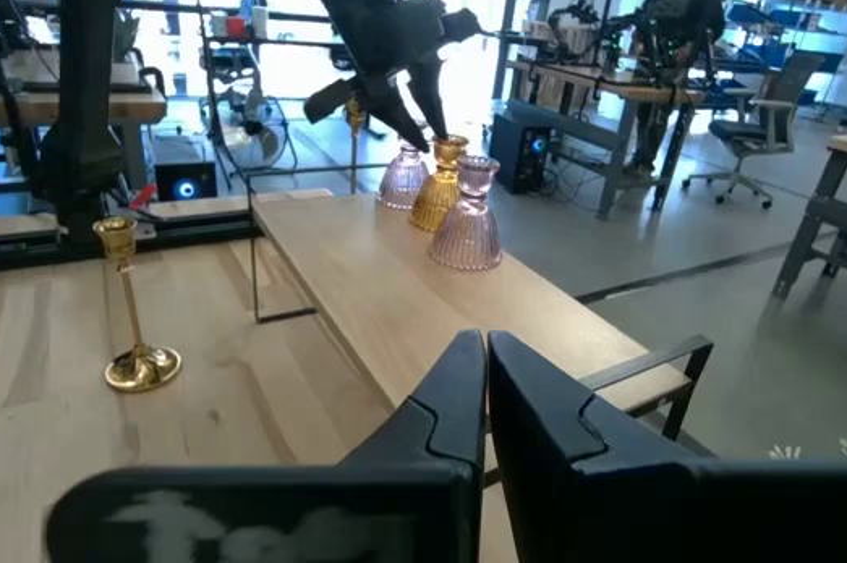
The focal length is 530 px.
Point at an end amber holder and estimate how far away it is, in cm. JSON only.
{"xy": [439, 193], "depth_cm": 53.1}
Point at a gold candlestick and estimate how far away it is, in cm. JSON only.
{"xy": [144, 368], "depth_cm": 50.6}
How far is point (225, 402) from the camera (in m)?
0.49
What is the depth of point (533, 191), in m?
3.79
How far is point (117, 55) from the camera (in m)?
1.66
